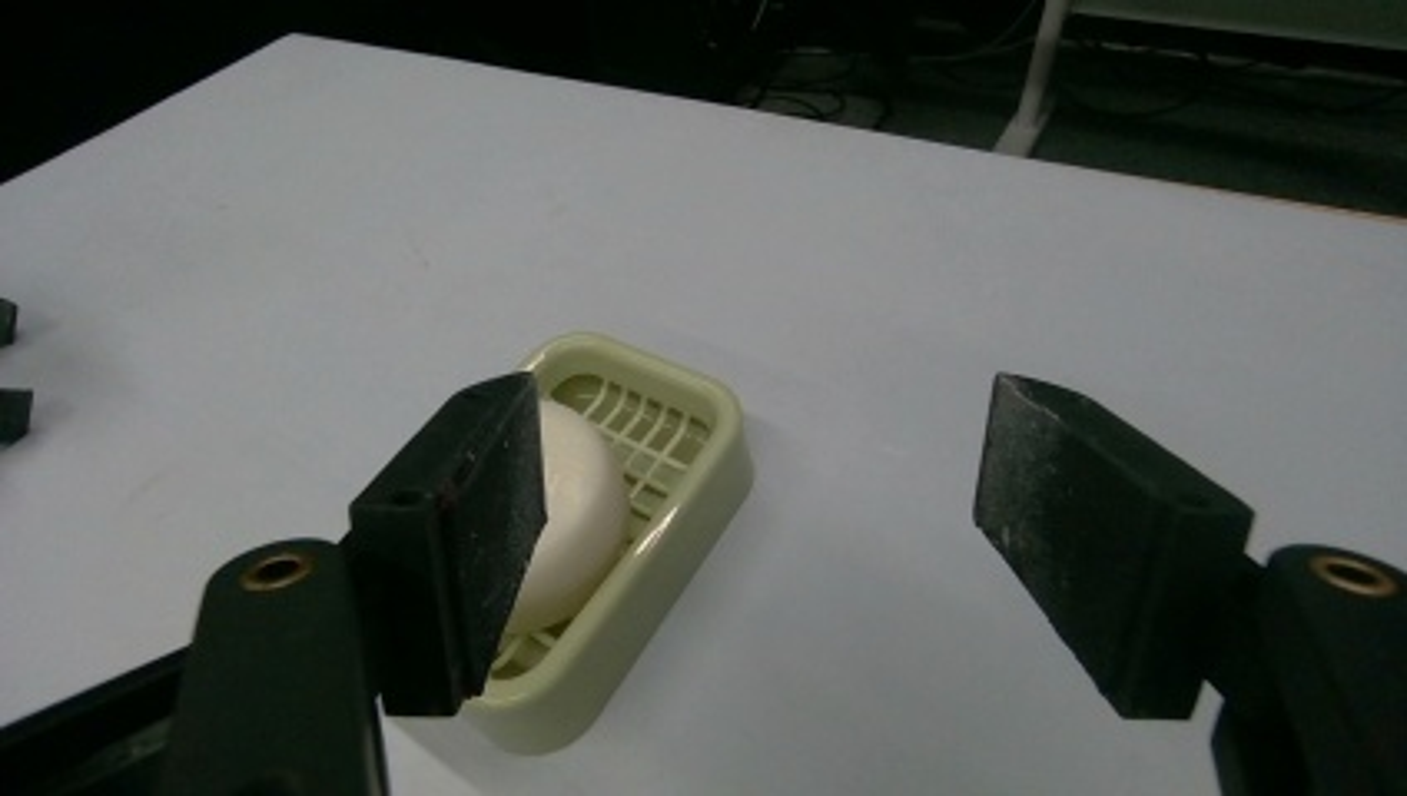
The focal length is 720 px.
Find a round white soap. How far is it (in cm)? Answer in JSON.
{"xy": [582, 532], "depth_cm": 18.9}
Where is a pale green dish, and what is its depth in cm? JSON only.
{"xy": [665, 416], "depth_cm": 25.0}
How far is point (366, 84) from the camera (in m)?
0.494
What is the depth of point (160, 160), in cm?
45.9
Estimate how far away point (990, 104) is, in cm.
160.1
